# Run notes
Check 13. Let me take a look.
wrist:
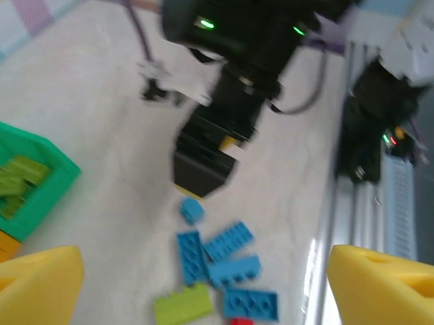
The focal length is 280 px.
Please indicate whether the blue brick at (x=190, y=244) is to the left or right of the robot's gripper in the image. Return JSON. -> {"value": "left"}
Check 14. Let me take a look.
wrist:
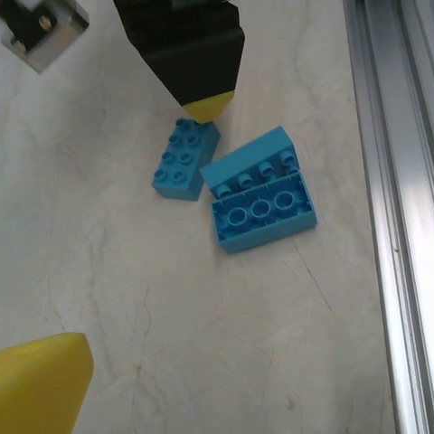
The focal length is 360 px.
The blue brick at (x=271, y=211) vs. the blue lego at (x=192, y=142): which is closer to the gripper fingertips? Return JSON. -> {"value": "blue brick"}
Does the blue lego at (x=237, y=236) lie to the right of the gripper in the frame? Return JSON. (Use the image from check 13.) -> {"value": true}
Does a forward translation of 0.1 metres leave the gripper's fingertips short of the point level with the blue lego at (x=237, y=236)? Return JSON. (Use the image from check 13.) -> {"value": true}
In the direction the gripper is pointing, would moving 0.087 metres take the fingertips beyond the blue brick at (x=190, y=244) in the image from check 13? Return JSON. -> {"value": false}
